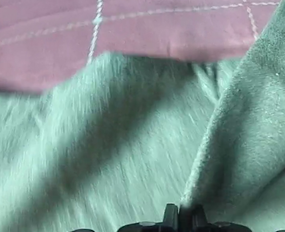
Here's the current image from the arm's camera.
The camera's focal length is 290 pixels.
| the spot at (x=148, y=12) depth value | 30.3 cm |
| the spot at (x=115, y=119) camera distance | 22.4 cm |
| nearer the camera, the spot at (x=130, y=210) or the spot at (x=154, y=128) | the spot at (x=130, y=210) |
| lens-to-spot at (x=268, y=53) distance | 20.7 cm |
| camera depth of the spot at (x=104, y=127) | 22.2 cm |
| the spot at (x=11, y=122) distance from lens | 24.9 cm |
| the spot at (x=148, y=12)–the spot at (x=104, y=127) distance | 14.9 cm |
